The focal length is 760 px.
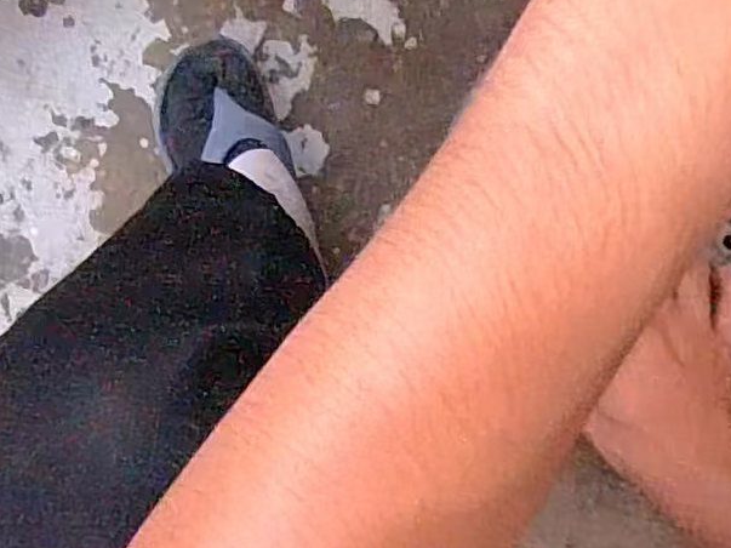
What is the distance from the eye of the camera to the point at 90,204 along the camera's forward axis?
641 mm

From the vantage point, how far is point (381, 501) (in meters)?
0.13

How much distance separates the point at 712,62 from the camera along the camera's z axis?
0.430 feet

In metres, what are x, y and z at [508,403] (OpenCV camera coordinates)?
(0.022, 0.021, 0.131)

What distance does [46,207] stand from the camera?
638 millimetres

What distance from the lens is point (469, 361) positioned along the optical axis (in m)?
0.13

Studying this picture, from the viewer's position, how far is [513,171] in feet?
0.45

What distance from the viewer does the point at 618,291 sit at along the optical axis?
13.1cm

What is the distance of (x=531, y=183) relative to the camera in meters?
0.13

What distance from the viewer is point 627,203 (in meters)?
0.13
